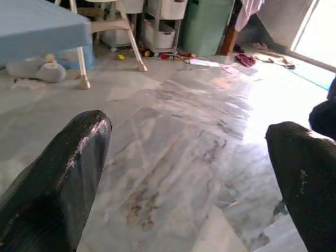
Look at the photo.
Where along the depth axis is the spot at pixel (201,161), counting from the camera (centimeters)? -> 123.4
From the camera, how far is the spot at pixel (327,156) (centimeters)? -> 7.1
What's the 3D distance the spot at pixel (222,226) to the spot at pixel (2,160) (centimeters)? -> 93.6
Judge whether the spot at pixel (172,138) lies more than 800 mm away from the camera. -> Yep
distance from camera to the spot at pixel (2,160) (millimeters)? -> 1021
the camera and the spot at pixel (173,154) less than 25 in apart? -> Nope
